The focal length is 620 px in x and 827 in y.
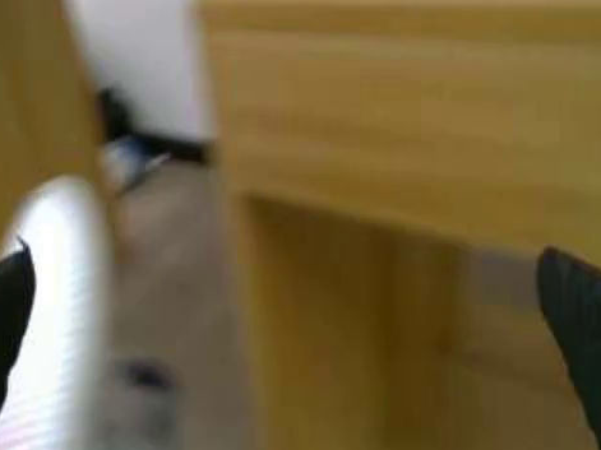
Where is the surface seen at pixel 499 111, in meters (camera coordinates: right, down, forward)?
(0.084, -0.036, 0.279)

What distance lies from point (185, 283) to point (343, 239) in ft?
2.166

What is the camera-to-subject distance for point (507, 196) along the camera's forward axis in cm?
29.2

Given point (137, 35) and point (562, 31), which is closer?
point (562, 31)

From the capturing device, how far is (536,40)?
26.1 cm

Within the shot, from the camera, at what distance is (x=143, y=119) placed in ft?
4.798

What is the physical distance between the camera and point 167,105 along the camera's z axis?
4.582ft

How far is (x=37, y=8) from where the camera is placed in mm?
983

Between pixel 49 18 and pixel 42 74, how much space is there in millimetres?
70

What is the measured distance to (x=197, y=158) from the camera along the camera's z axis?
4.655ft

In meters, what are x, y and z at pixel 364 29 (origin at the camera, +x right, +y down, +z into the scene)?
(0.029, -0.068, 0.299)

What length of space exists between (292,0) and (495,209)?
124mm

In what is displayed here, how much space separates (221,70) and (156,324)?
0.735 m

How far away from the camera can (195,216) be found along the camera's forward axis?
1.290 meters

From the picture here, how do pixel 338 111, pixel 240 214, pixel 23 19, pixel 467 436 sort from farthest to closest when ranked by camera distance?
pixel 23 19, pixel 467 436, pixel 240 214, pixel 338 111

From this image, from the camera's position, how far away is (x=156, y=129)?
57.18 inches

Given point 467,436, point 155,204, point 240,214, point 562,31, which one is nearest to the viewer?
point 562,31

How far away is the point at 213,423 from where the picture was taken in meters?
0.859

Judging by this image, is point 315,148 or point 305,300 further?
point 305,300

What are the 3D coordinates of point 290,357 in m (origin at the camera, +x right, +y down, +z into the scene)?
(-0.009, 0.074, 0.461)

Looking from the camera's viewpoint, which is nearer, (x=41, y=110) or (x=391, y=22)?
(x=391, y=22)

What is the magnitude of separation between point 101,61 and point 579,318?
4.894 ft

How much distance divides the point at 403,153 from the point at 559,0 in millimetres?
86
